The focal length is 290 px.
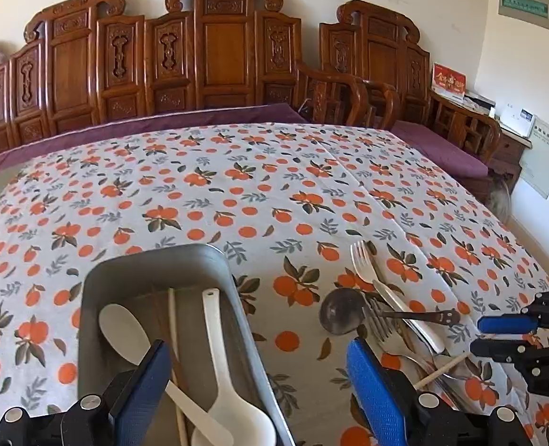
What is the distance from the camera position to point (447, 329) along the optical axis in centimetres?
25.8

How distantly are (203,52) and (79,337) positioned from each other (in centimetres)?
129.6

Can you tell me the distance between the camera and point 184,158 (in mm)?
517

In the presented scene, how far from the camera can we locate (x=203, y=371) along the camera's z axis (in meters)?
0.202

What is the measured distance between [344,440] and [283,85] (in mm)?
1373

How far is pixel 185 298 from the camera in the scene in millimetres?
258

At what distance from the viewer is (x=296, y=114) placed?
1.165 meters

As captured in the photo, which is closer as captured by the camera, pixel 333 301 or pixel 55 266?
pixel 333 301

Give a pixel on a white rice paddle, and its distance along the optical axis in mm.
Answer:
(127, 329), 209 mm

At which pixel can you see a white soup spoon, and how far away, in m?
(227, 439), 0.149 m

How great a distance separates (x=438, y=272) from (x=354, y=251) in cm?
11.8

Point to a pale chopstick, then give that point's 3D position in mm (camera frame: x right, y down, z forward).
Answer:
(182, 434), at (-64, 147, 158)

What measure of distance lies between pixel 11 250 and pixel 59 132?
108.8 centimetres

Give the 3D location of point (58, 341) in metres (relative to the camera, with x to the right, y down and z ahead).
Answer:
(-0.204, 0.103, 0.202)

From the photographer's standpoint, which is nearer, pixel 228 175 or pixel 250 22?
pixel 228 175

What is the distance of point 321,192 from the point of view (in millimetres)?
451

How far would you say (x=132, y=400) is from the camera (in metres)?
0.068

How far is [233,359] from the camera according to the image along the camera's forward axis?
8.47 inches

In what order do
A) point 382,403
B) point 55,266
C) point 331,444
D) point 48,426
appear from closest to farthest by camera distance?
1. point 48,426
2. point 382,403
3. point 331,444
4. point 55,266

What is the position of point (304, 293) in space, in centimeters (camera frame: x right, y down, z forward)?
(3.0, 6.9, 28.3)

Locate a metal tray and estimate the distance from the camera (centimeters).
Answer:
(256,357), 17.0 centimeters
